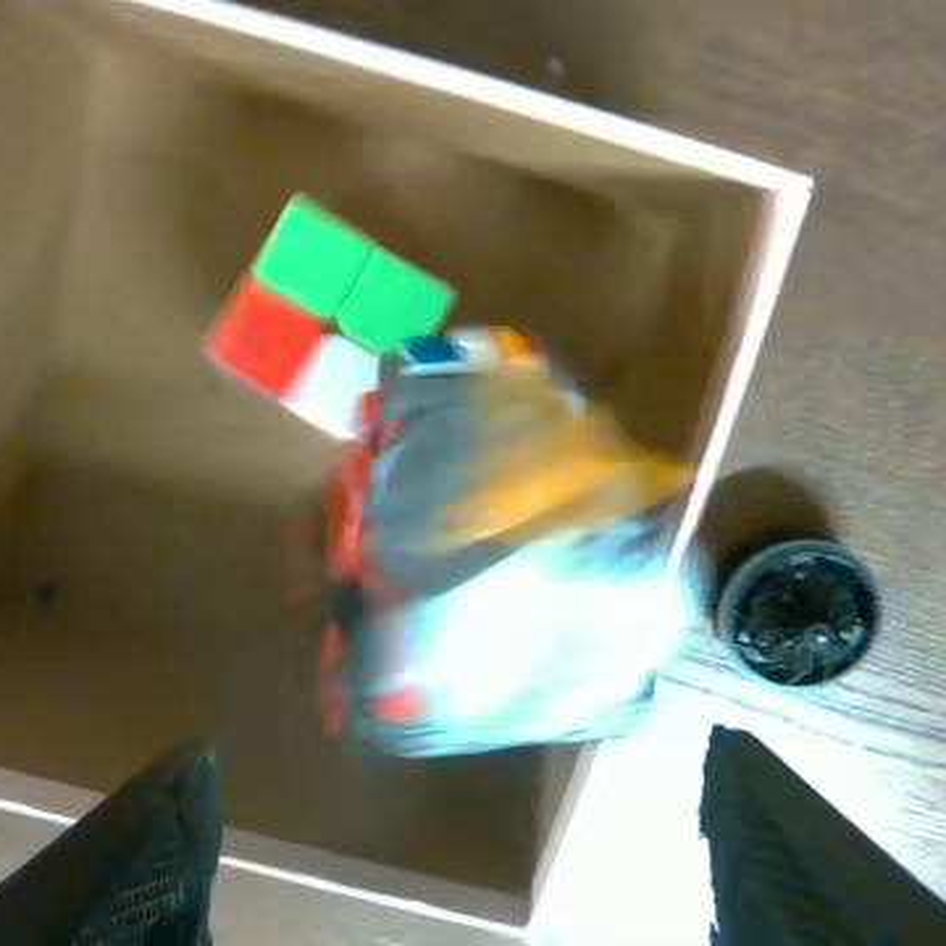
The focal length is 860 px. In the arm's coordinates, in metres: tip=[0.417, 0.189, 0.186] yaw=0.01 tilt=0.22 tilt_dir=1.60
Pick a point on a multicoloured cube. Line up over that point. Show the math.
Multicoloured cube: pixel (332, 303)
Going straight down, the gripper lands at: (442, 571)
Gap right in the picture ≈ -0.030 m
Gap up in the picture ≈ 0.050 m
Picture right, in the arm's axes = (cos(yaw), sin(yaw)) = (cos(0.01), sin(0.01)) = (1.000, 0.010)
Picture up, in the arm's axes = (-sin(yaw), cos(yaw)) = (-0.010, 1.000)
Move = gap right * picture right + gap up * picture up = -0.030 * (1.000, 0.010) + 0.050 * (-0.010, 1.000) = (-0.030, 0.050) m
New position = tip + move = (0.417, 0.189) + (-0.030, 0.050) = (0.387, 0.239) m
Distance to move = sqrt((-0.030)^2 + 0.050^2) = 0.058 m
Already lined up (within 0.02 m)? 0.058 >= 0.02, so no
